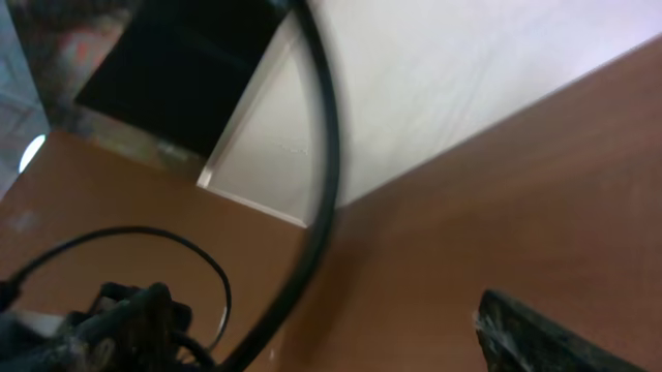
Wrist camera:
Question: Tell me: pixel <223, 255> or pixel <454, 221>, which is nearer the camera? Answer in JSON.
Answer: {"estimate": "pixel <454, 221>"}

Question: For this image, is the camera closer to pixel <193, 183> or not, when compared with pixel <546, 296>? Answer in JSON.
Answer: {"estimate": false}

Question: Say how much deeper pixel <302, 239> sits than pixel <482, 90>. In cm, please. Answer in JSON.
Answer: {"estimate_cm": 64}

